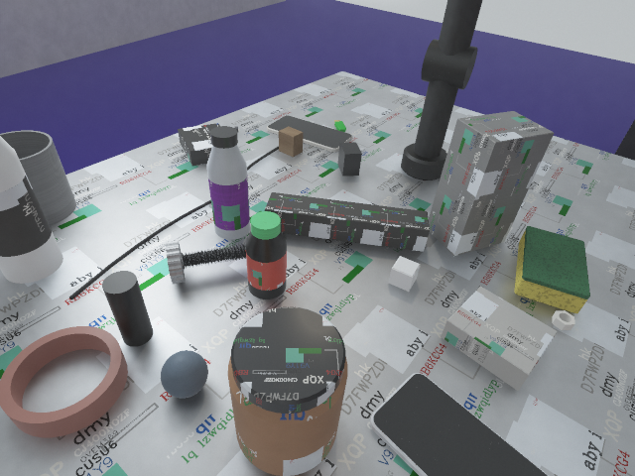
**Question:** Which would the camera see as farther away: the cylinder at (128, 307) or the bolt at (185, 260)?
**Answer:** the bolt

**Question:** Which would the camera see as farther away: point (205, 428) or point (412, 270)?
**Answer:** point (412, 270)

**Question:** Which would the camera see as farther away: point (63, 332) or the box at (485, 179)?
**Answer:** the box at (485, 179)

